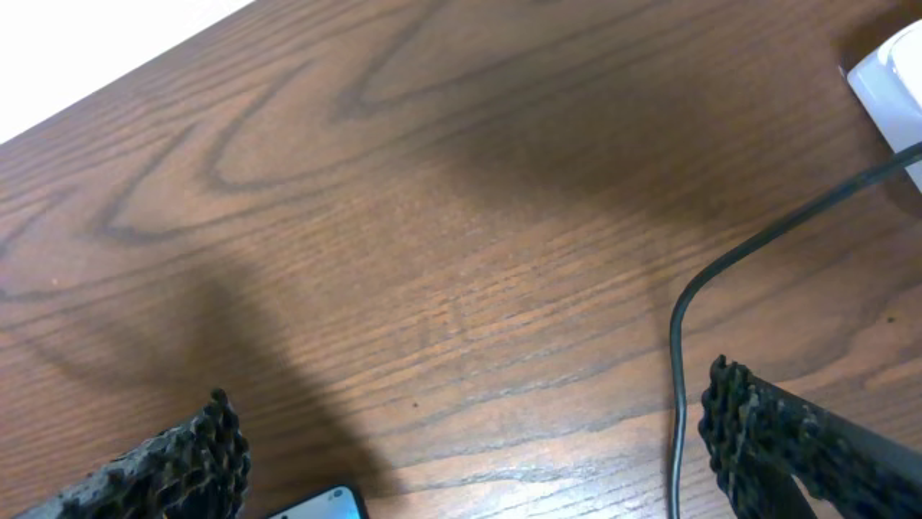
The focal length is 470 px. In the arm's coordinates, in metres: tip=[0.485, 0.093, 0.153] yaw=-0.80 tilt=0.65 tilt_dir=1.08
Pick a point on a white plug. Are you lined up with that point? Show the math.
White plug: at (885, 78)
Going straight down, the gripper lands at: (525, 378)
Gap right in the picture ≈ 0.165 m
Gap up in the picture ≈ 0.135 m
Picture right, in the arm's axes = (cos(yaw), sin(yaw)) = (cos(-0.80), sin(-0.80)) = (0.697, -0.717)
Picture up, in the arm's axes = (-sin(yaw), cos(yaw)) = (0.717, 0.697)
Move = gap right × picture right + gap up × picture up = 0.165 × (0.697, -0.717) + 0.135 × (0.717, 0.697) = (0.212, -0.024) m
New position = tip + move = (0.485, 0.093) + (0.212, -0.024) = (0.697, 0.069) m
Distance to move = √(0.212² + (-0.024)²) = 0.213 m
Lined up (within 0.02 m)? 0.213 ≥ 0.02, so no
